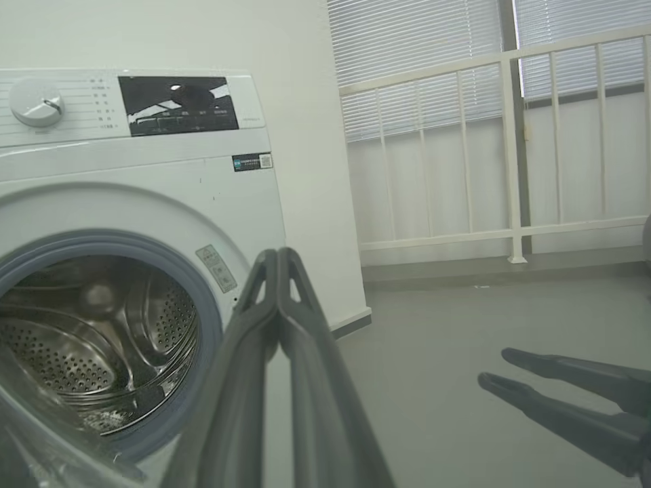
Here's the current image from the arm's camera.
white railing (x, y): (x=512, y=136)
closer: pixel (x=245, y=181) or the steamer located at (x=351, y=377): Not in view.
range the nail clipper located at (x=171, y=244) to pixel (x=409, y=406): Can't see any nail clipper.
